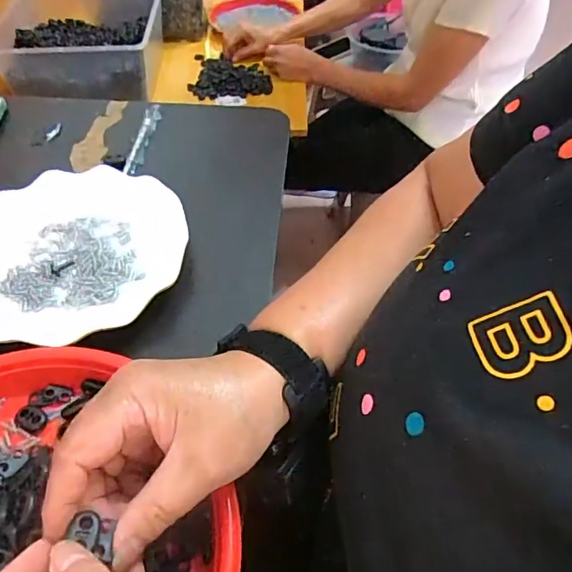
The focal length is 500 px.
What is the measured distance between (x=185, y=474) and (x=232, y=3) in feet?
4.035

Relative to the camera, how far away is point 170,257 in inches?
15.53

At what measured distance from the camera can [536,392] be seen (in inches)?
7.49

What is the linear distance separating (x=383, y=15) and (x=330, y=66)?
50.2cm

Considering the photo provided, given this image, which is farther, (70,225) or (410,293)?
(70,225)

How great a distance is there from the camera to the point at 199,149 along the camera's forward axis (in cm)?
53.3

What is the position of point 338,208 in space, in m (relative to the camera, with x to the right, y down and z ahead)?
(0.147, -0.226, 1.479)

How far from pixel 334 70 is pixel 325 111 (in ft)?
0.363

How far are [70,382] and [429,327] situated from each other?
0.241m

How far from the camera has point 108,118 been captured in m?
0.538

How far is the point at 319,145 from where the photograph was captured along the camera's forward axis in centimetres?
105.5

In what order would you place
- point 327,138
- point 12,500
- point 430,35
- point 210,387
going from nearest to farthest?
1. point 210,387
2. point 12,500
3. point 430,35
4. point 327,138

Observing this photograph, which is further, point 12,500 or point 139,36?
point 139,36

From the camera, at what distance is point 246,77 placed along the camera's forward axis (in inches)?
40.19

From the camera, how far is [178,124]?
1.775ft

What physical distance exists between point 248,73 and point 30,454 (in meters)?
0.906

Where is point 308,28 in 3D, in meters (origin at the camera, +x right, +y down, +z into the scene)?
(0.045, -0.552, 1.082)

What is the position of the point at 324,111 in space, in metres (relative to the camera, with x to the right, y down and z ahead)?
(0.070, -0.334, 0.969)

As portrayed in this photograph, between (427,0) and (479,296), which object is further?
(427,0)

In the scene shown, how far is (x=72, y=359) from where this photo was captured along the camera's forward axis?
332 millimetres

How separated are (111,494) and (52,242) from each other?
245 mm

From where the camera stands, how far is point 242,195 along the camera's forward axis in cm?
52.4

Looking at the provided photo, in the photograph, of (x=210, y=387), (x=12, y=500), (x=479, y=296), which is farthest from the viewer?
(x=12, y=500)
